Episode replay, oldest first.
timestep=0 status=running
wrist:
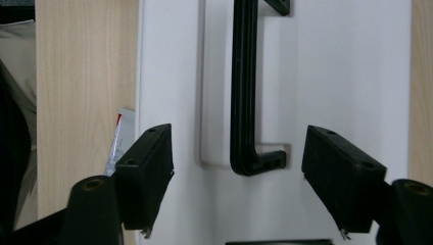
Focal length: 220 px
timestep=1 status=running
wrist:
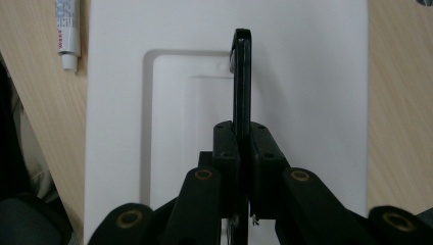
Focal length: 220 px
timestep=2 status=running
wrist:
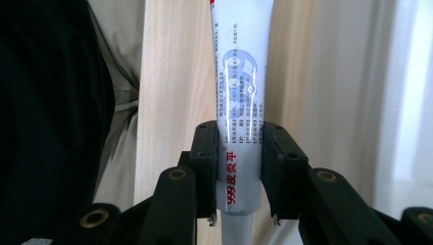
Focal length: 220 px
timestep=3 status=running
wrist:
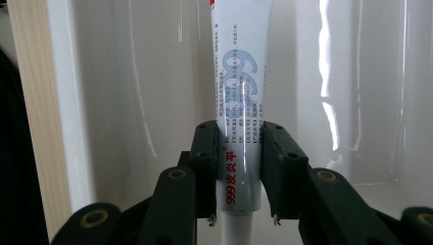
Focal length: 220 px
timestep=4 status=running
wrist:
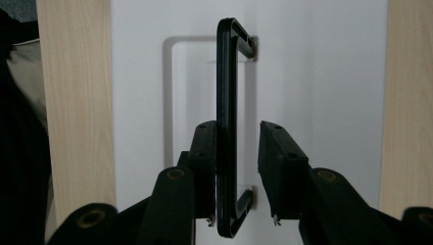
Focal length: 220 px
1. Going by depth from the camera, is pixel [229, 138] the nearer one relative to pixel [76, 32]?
yes
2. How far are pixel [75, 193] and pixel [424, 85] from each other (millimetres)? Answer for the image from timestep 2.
414 mm
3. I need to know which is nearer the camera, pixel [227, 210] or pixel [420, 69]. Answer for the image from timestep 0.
pixel [227, 210]
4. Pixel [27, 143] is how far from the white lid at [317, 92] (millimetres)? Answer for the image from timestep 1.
402 mm
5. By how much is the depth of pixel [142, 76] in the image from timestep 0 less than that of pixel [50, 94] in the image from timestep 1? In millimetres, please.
128 mm
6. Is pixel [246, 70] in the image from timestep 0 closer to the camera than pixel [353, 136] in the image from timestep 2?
yes
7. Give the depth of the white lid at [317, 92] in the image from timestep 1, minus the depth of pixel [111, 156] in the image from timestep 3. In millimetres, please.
-57 mm
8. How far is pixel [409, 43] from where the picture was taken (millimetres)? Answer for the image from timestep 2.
217 mm
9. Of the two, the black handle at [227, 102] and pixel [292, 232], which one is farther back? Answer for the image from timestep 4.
pixel [292, 232]
